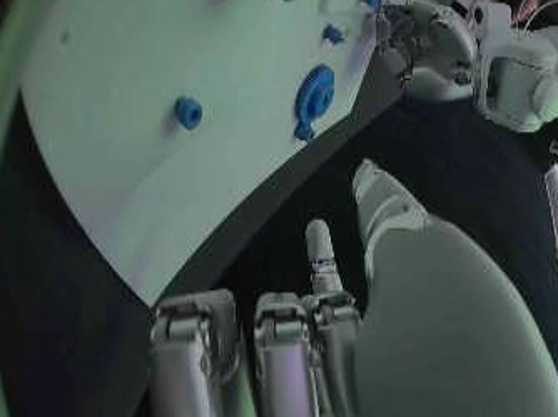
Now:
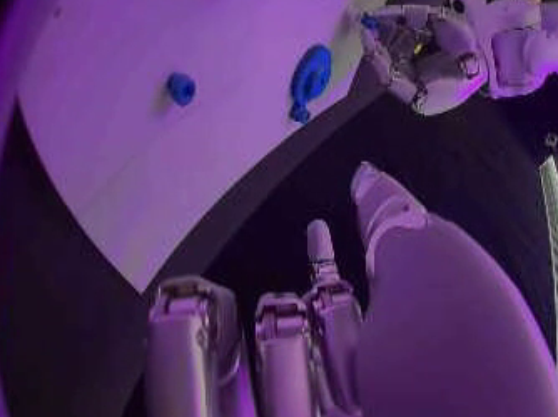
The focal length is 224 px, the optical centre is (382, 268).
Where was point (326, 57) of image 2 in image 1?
[329, 76]
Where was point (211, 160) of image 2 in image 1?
[219, 179]
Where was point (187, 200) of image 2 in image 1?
[196, 218]
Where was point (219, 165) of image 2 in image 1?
[227, 184]
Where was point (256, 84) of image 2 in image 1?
[261, 105]
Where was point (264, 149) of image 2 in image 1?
[270, 167]
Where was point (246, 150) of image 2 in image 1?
[252, 169]
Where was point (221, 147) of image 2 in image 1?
[228, 167]
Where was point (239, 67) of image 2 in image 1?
[245, 90]
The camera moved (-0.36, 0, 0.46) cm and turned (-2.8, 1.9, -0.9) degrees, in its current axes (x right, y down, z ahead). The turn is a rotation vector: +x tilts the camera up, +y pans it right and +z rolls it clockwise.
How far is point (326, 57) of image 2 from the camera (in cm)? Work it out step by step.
In image 1: (329, 76)
Lens distortion: too large to triangulate
Depth ≈ 20.5 cm
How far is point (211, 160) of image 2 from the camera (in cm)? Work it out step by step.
In image 1: (219, 179)
Lens distortion: too large to triangulate
Depth ≈ 15.5 cm
